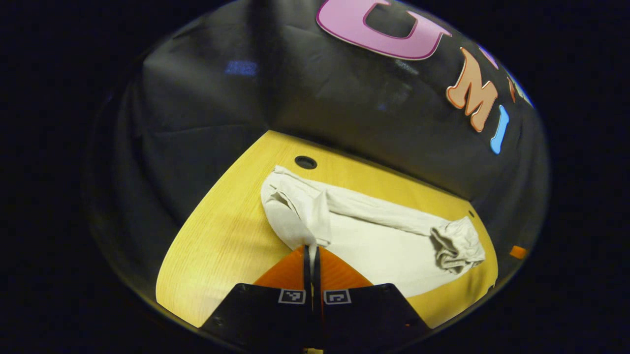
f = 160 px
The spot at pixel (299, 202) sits 205 mm from the camera.
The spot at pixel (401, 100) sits 300 mm from the camera.
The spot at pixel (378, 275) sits 161 mm from the camera.
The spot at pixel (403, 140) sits 388 mm from the camera.
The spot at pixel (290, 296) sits 58 mm from the camera.
